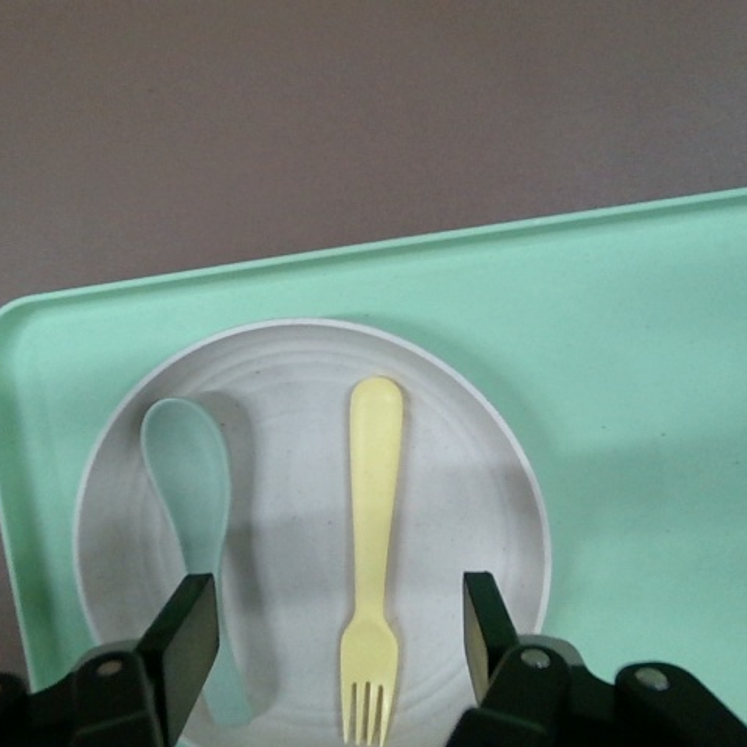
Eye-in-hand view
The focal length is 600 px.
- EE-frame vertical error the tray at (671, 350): Up 0.060 m.
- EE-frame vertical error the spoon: Up 0.015 m.
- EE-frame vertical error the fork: Down 0.070 m.
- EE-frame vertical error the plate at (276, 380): Up 0.046 m.
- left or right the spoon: Left.
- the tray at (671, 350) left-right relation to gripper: Right.
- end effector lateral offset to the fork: Right 0.008 m.
